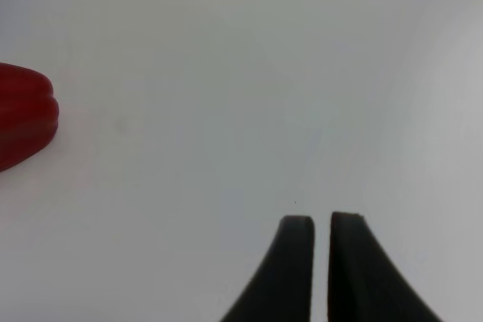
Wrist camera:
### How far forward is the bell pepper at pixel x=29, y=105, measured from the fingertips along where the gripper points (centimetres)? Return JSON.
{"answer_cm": 30.5}

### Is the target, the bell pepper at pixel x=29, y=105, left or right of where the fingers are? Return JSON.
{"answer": "left"}

